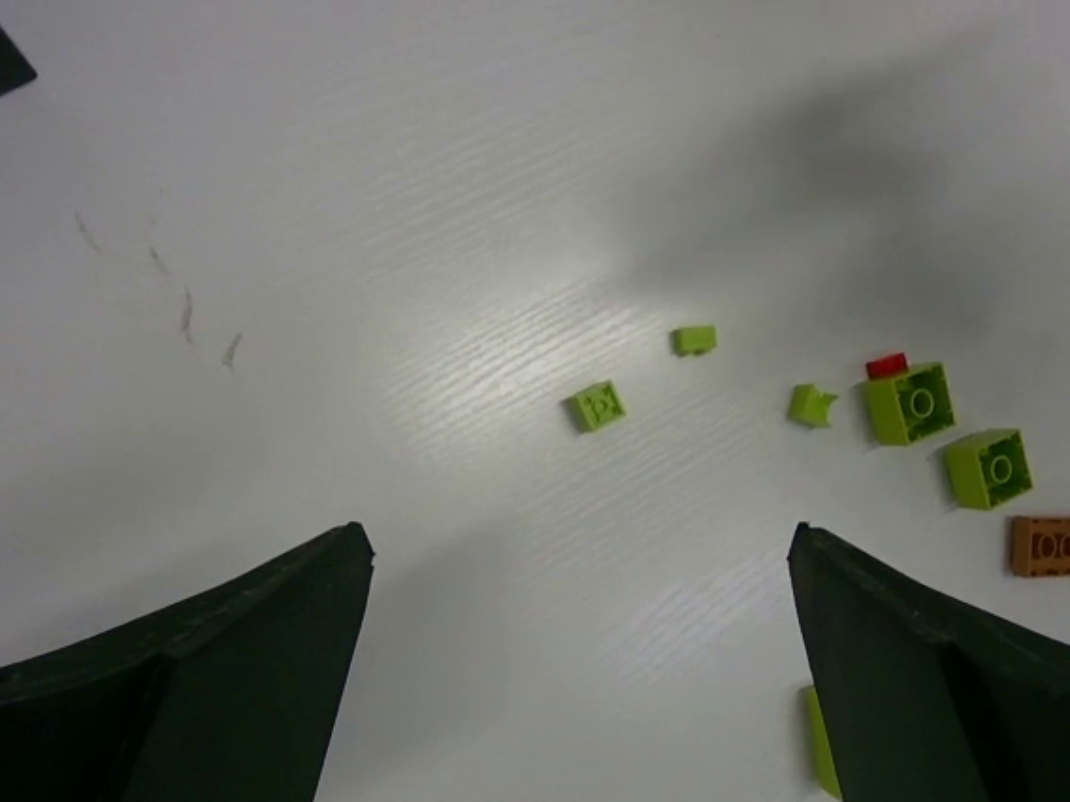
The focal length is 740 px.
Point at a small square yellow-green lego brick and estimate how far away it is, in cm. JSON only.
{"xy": [596, 405], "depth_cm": 29.2}
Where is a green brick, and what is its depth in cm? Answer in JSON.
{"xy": [986, 462], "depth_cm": 35.7}
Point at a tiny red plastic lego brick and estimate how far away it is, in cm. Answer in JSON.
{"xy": [890, 366], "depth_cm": 35.0}
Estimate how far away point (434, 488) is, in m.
0.280
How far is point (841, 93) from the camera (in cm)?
34.6
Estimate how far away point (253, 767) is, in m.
0.103
